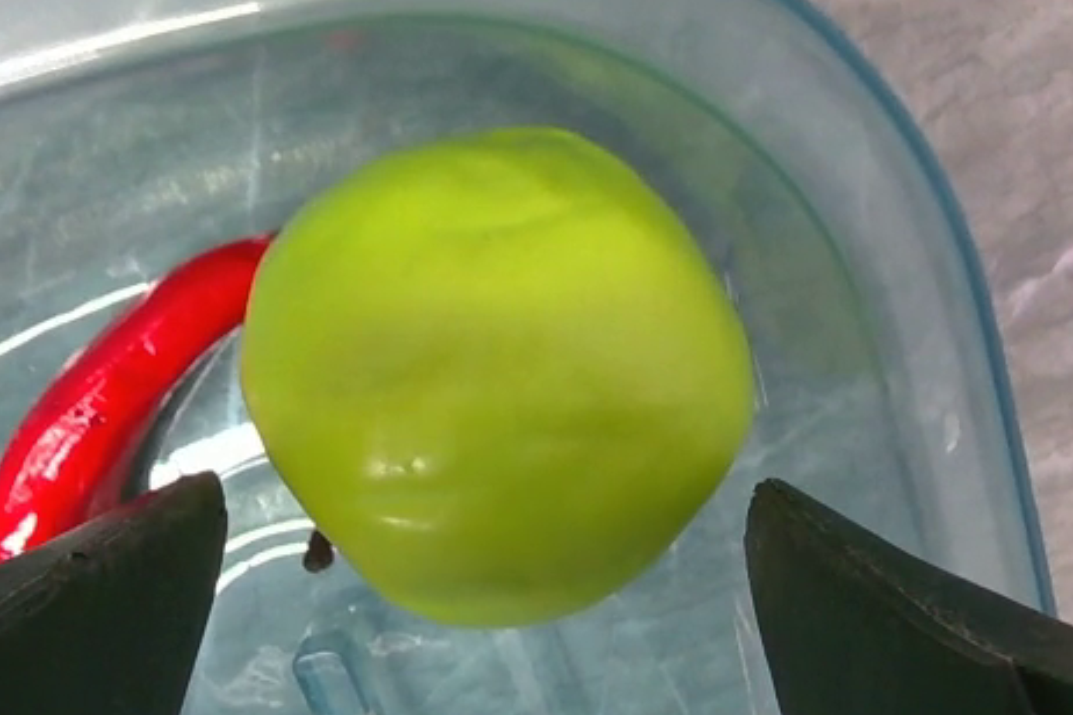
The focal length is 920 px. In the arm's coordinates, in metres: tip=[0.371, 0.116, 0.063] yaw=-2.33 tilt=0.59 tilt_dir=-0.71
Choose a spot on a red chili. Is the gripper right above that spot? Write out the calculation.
Red chili: at (66, 460)
Where the gripper would land: (477, 500)
Offset right in the picture ~ -0.081 m
Offset up in the picture ~ -0.003 m
Picture right, in the arm's axes = (cos(yaw), sin(yaw)) = (cos(-2.33), sin(-2.33)) = (-0.688, -0.725)
Picture up, in the arm's axes = (-sin(yaw), cos(yaw)) = (0.725, -0.688)
Move = offset right * picture right + offset up * picture up = -0.081 * (-0.688, -0.725) + (-0.003) * (0.725, -0.688) = (0.054, 0.061) m
Goal = tip + move = (0.371, 0.116) + (0.054, 0.061) = (0.425, 0.177) m
Distance to move = sqrt(0.054**2 + 0.061**2) = 0.081 m
Lined up (within 0.02 m)? 0.081 >= 0.02, so no
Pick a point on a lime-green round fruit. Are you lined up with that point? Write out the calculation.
Lime-green round fruit: at (500, 393)
Where the gripper would land: (477, 500)
Offset right in the picture ~ 0.004 m
Offset up in the picture ~ 0.023 m
Picture right, in the arm's axes = (cos(yaw), sin(yaw)) = (cos(-2.33), sin(-2.33)) = (-0.688, -0.725)
Picture up, in the arm's axes = (-sin(yaw), cos(yaw)) = (0.725, -0.688)
Move = offset right * picture right + offset up * picture up = 0.004 * (-0.688, -0.725) + 0.023 * (0.725, -0.688) = (0.014, -0.019) m
Goal = tip + move = (0.371, 0.116) + (0.014, -0.019) = (0.385, 0.097) m
Distance to move = sqrt(0.014**2 + (-0.019)**2) = 0.024 m
Lined up (within 0.02 m)? 0.024 >= 0.02, so no
